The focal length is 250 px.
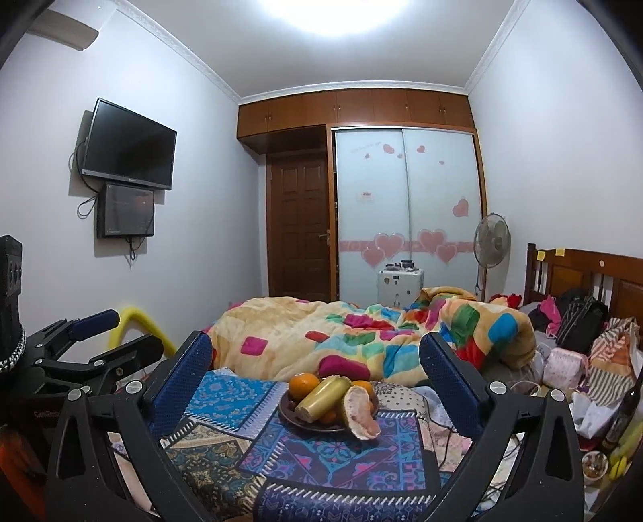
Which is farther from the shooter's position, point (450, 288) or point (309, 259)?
point (309, 259)

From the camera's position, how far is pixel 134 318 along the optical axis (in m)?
1.157

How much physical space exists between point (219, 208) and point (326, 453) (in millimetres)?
2255

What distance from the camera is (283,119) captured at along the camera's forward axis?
7.483 ft

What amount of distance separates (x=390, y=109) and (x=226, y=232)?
2062 millimetres

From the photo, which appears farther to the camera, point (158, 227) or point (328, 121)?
point (328, 121)

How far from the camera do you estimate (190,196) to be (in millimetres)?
1754

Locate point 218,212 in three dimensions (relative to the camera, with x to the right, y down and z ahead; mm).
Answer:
(-901, -503, 2176)

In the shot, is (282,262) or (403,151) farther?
(282,262)

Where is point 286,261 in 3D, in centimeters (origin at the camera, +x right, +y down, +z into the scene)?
(-34.7, -6.3, 309.8)

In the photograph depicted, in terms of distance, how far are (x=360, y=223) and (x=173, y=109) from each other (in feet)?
6.315

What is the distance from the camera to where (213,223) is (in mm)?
2116

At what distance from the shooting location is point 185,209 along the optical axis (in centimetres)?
171.4

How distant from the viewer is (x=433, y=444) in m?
0.305

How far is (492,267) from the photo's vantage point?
5.324 ft

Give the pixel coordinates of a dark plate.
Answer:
(306, 426)

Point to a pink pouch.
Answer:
[565,363]

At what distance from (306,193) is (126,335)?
8.091 feet

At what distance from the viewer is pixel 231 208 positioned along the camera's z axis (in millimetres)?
2426
